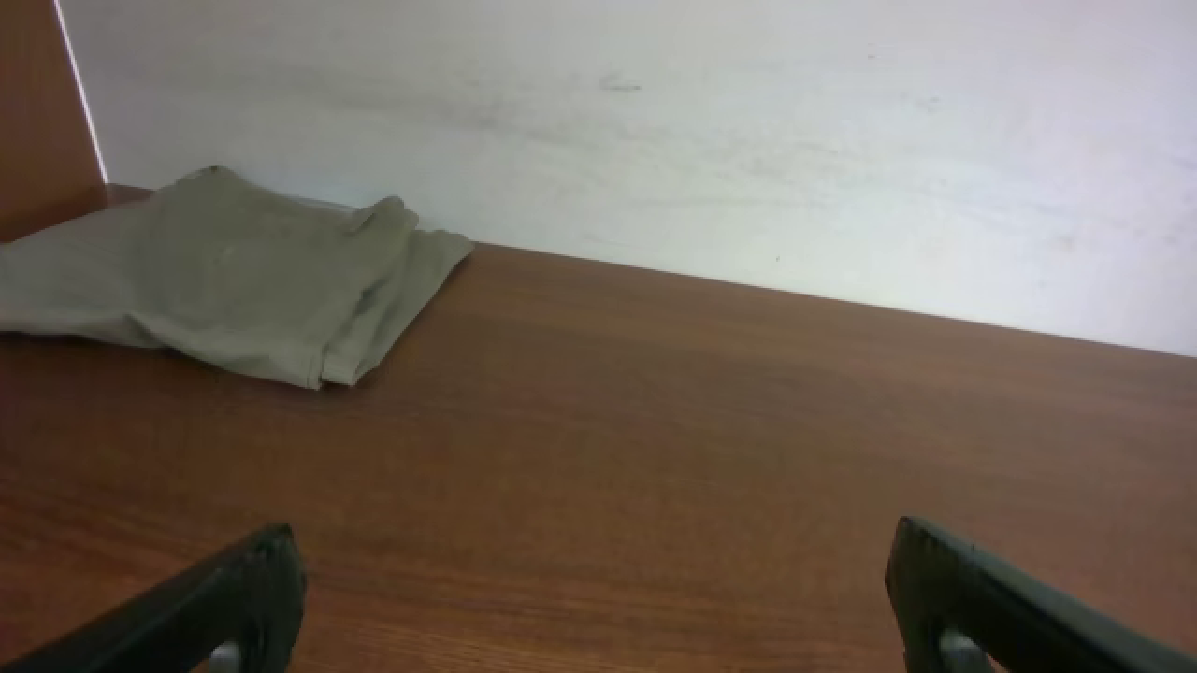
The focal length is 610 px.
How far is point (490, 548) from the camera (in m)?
0.302
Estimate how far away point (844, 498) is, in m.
0.370
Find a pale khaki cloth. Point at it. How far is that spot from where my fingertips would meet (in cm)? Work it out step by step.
Where the fingertips would meet: at (595, 552), depth ≈ 9.5 cm
Pale khaki cloth: at (247, 277), depth ≈ 46.0 cm
Forward = object depth - fingertip depth = 46.0 - 9.5 = 36.5 cm
Right of the fingertips ≈ -26.9 cm
Down from the fingertips ≈ -8.0 cm
Straight-line distance = √(forward² + right² + down²) = √(36.5² + (-26.9)² + (-8.0)²) = 46.0 cm
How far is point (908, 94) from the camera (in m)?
0.527
